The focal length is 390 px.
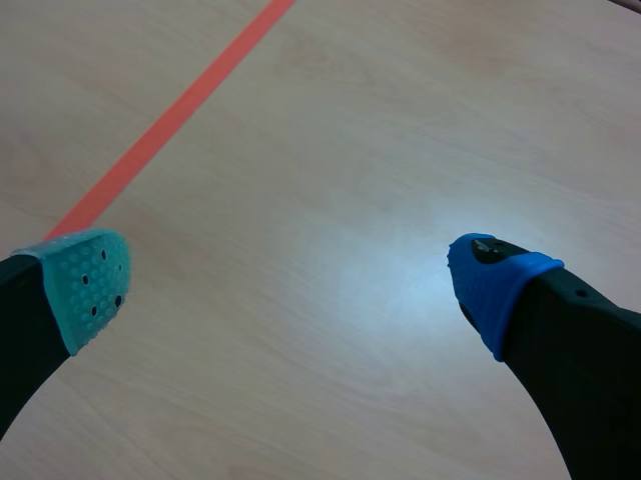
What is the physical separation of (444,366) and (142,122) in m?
0.311

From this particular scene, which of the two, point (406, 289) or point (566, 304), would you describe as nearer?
point (566, 304)

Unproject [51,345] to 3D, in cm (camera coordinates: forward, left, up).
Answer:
(8.3, 5.9, -2.3)

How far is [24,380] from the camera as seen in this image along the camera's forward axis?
3.06 inches

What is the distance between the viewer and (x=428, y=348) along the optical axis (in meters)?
0.284

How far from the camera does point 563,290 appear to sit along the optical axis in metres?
0.074

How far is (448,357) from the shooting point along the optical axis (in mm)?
283

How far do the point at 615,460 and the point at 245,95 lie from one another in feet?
1.171

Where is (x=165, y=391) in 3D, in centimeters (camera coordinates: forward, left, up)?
(25.2, 10.4, -10.0)

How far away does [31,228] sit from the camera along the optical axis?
11.18 inches

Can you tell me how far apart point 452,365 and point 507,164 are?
7.62 inches

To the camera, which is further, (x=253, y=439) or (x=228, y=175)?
(x=228, y=175)

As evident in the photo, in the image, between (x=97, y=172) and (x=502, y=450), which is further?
(x=97, y=172)

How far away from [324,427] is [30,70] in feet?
1.257

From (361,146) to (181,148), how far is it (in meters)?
0.153

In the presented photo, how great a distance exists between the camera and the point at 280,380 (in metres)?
0.264

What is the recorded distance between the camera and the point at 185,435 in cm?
24.4

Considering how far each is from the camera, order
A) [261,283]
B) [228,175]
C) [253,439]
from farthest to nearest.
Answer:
1. [228,175]
2. [261,283]
3. [253,439]

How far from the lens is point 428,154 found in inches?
13.88

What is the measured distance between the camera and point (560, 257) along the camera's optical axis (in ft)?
1.073

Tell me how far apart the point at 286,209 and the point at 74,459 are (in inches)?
8.40

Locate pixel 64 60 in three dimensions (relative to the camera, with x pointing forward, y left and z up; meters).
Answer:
(0.347, 0.235, 0.160)

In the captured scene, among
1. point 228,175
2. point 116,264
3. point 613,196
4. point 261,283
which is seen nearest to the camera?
point 116,264
